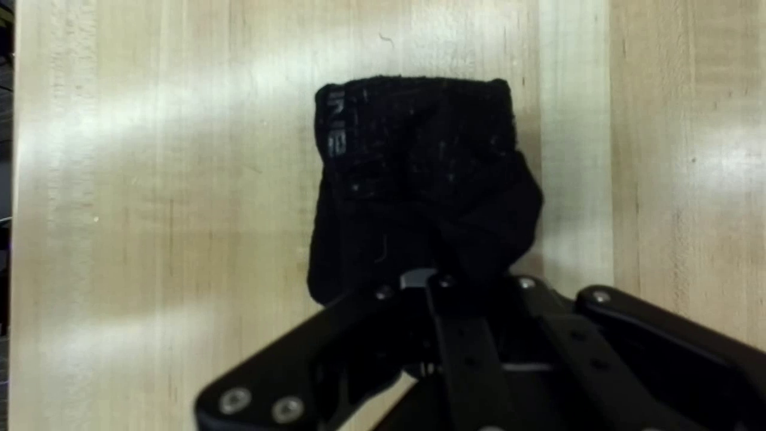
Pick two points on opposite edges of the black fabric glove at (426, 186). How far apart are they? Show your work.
Physical size ≈ 5.9 cm
Edges: (424, 266), (429, 78)
Size in pixels = √((429 − 424)² + (266 − 78)²) = 188 px
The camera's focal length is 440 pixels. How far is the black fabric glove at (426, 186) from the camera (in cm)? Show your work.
Depth = focal length × physical size ÷ size in pixels = 440 × 5.9 ÷ 188 = 13.8 cm
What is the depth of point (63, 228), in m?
0.22
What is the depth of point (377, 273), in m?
0.14
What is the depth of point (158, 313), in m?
0.21
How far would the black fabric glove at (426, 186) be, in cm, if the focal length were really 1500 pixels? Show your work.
Depth = focal length × physical size ÷ size in pixels = 1500 × 5.9 ÷ 188 = 47.1 cm
